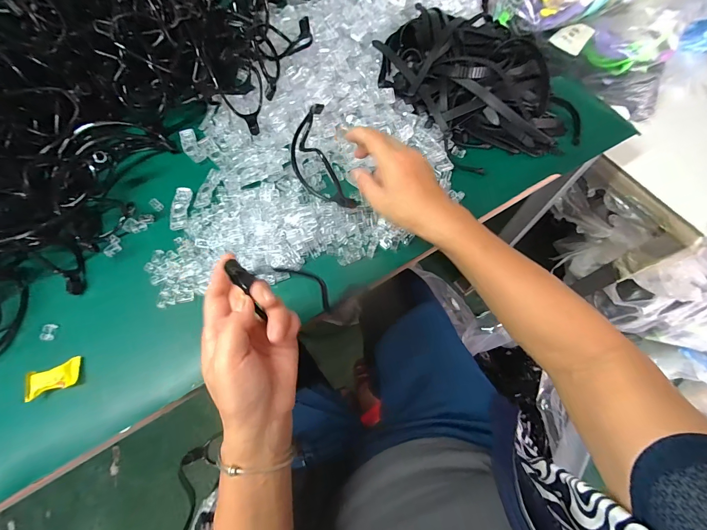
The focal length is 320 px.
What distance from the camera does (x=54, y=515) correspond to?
2.953 feet

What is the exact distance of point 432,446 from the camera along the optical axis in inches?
14.81

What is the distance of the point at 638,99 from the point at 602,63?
0.094m

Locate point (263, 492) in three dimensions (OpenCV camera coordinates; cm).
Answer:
(-7.0, 17.7, 25.1)

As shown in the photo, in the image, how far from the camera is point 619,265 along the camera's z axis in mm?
608

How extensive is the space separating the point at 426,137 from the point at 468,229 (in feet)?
0.644

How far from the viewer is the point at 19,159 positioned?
366 mm

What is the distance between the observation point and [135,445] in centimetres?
99.6

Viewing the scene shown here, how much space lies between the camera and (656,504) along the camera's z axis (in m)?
0.191

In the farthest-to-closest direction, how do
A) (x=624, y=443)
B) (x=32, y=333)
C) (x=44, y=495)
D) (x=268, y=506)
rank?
(x=44, y=495) > (x=32, y=333) > (x=268, y=506) > (x=624, y=443)

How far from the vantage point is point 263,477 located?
0.821 feet

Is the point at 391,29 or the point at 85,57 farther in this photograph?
the point at 391,29

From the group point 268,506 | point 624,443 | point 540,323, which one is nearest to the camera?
point 624,443

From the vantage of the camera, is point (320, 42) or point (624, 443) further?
point (320, 42)

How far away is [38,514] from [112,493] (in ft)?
0.626

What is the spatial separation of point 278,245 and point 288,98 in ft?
0.709

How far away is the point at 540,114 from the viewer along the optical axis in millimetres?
431

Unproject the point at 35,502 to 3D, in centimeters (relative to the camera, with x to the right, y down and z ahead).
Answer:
(-89.1, 66.5, 90.4)

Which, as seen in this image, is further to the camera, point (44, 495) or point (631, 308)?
point (44, 495)

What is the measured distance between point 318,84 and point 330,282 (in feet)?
0.914

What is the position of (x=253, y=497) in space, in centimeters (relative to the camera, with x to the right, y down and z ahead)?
(-7.7, 17.9, 24.8)

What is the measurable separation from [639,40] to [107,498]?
5.330 feet

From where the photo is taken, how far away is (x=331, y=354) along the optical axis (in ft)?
3.373
